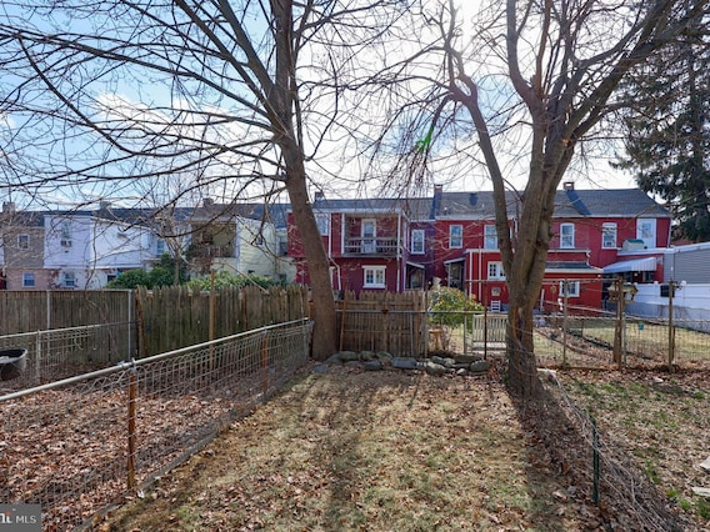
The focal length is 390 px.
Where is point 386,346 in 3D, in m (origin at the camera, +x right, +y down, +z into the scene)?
(0.73, 1.87, 8.95)

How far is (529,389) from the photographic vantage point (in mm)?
6474

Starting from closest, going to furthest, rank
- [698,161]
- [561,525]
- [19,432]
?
[561,525] < [19,432] < [698,161]

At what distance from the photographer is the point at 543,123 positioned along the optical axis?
5.76m

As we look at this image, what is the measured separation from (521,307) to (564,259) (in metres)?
20.6

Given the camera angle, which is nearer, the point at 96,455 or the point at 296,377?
the point at 96,455

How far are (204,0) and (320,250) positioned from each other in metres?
4.91

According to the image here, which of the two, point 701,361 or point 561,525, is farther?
point 701,361

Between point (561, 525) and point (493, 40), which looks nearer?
point (561, 525)

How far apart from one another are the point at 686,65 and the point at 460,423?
6.70 m

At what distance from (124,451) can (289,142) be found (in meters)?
5.79

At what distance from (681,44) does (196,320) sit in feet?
33.3

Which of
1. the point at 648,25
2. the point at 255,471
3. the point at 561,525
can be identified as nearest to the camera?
the point at 561,525

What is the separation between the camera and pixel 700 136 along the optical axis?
610cm

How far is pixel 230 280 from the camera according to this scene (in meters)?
17.2

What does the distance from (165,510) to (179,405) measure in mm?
2791

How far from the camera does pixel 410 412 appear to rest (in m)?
5.63

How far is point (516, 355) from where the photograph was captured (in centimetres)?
670

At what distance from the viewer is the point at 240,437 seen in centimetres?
472

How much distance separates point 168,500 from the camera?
3347mm

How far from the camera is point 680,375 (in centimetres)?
795

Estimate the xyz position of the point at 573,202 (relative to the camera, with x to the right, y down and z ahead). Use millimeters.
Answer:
(14962, -4331, 26585)

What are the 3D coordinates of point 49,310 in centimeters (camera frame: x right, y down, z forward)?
(-724, 105, 916)
